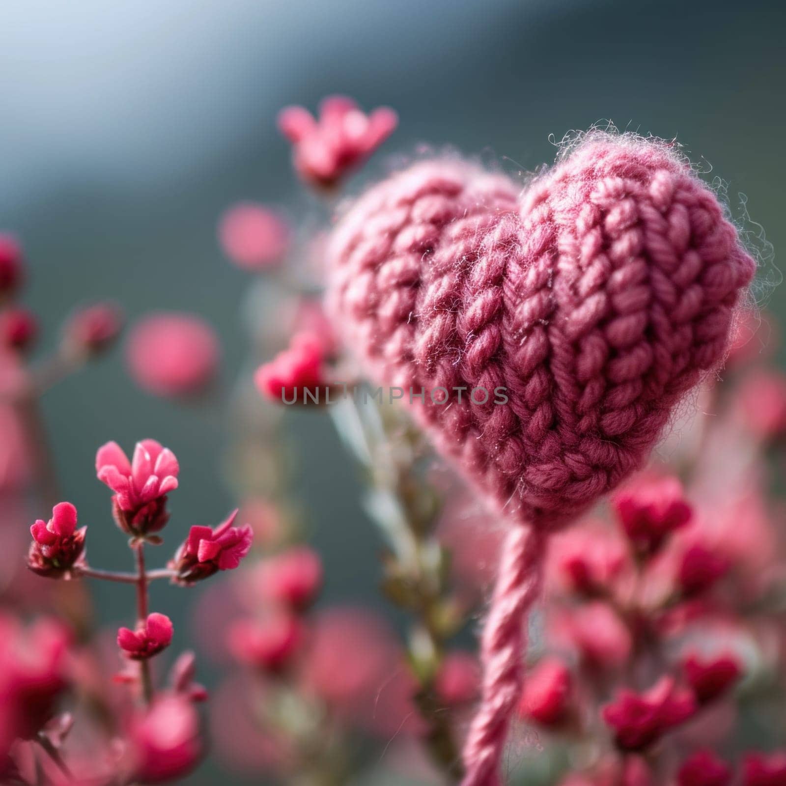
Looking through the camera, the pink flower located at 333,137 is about 160 mm away.
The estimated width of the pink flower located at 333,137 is 16 mm.
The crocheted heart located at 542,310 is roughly 45 mm across.
